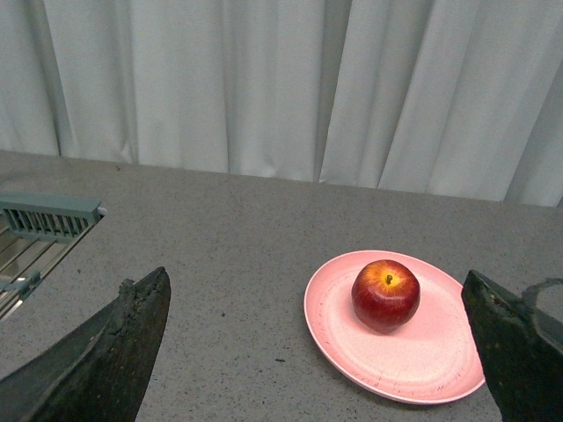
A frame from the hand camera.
1. Dragging the salmon-pink plate at (423, 364) to the right in the image: away from the centre or toward the centre?
1. toward the centre
2. away from the centre
2
2. Is the apple at (385, 289) lost if only the right half of the frame is kept?
1. yes
2. no
2
3. Compared with the spot now at the image centre, does the apple at (385, 289) slip out of the picture earlier or later when the camera turns right?
1. later
2. earlier
1
